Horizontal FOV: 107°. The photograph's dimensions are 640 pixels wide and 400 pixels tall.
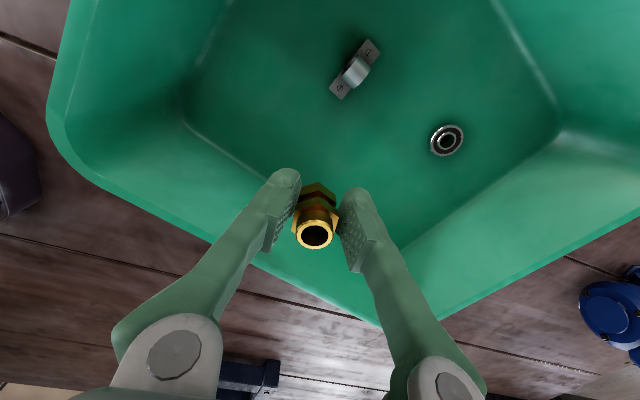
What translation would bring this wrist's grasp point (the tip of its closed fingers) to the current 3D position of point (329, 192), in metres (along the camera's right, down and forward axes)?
(0.007, -0.005, 0.009)

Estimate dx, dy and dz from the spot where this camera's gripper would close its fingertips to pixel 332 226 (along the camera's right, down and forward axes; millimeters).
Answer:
(7, 13, -11)

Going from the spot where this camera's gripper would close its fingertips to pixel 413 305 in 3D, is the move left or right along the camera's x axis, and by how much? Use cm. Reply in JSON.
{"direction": "right", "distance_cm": 3.2}

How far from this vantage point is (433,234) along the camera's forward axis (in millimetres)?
373

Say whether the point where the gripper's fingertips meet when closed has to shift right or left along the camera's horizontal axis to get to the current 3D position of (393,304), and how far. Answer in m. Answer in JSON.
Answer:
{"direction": "right", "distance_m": 0.027}

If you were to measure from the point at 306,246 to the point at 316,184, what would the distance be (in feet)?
0.124

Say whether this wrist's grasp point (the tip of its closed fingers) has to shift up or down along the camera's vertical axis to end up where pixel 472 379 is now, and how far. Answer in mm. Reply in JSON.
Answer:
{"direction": "down", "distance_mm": 48}

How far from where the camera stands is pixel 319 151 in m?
0.308

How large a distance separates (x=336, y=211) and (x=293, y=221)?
2.4 cm

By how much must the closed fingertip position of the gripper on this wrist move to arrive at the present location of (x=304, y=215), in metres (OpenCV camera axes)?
(-0.007, 0.008, -0.012)

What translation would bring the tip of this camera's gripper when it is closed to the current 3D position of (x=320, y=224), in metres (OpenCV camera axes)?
(0.001, 0.012, -0.017)

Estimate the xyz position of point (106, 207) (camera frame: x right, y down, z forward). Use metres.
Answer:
(-0.315, 0.011, 0.351)

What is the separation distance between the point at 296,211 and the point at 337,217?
22mm

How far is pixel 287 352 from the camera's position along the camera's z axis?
0.596 metres

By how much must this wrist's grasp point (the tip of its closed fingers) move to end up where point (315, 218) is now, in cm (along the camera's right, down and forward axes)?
(-0.1, 0.9, -1.6)

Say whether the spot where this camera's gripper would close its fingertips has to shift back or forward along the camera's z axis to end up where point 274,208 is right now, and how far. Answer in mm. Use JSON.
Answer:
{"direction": "back", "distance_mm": 36}

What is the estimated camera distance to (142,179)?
8.62 inches

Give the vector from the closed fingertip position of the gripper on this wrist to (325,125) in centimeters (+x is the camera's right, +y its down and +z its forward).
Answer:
(0.8, -9.1, 15.4)

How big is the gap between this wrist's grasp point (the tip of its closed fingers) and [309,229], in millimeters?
18

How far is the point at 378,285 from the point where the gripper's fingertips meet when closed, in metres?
0.058
